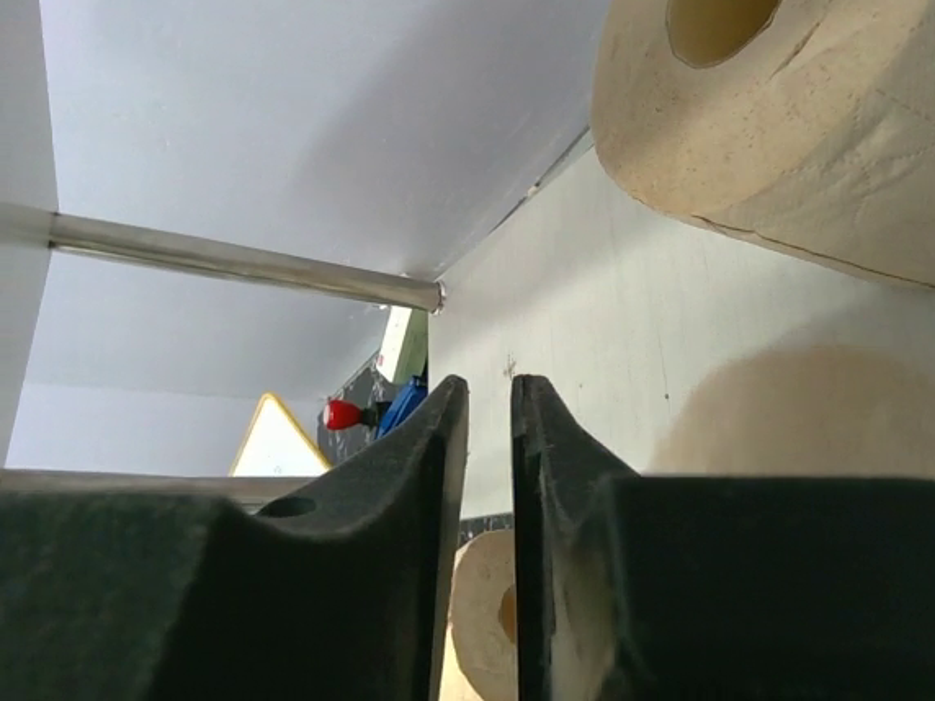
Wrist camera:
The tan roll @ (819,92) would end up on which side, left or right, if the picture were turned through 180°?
left
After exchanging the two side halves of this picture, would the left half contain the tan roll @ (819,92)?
yes
